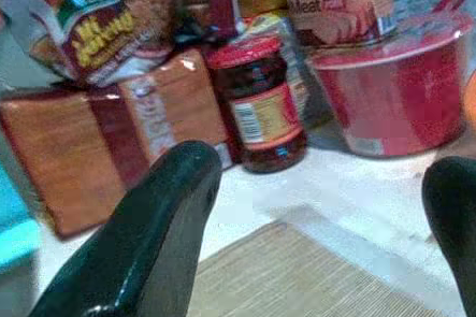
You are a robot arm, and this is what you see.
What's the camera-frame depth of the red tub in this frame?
30.6 centimetres
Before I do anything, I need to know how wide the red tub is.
10.0 centimetres
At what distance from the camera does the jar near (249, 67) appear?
33.9 centimetres
